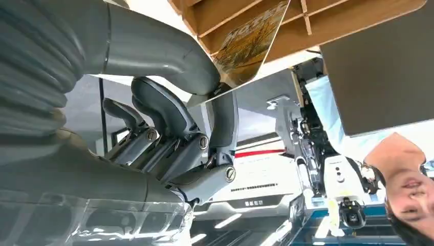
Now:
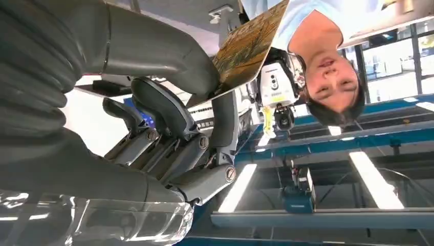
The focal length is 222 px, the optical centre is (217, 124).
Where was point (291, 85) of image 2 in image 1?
[359, 180]
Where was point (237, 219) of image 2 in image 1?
out of view
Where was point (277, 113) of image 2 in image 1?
[344, 207]
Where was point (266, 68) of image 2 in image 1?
[330, 160]
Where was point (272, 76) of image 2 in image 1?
[336, 168]
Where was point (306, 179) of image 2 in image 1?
out of view
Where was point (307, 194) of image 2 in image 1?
out of view
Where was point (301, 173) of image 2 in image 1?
out of view
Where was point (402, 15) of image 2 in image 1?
out of view
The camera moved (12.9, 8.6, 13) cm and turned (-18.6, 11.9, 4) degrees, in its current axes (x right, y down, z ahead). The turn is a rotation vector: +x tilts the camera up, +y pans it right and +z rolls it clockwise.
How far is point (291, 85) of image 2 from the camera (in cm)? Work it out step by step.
Match in image 1: (359, 180)
Lens distortion: small
Without the rotation = (359, 180) rotated by (18.6, -11.9, -4) degrees = (299, 97)
Disparity in y = 97 - 85 = 12 px
Pixels from centre = 97 - 124 = -27 px
Depth = (focal length × move down - pixels from centre × move ahead) / disparity = (222 × 8.6 - (-27) × 13) / 12 = (1909.2 - (-351)) / 12 = 2260.2 / 12 = 188.3 cm
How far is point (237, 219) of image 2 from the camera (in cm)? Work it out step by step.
Match in image 1: out of view, so can't triangulate
Depth by eye ≈ 244.5 cm
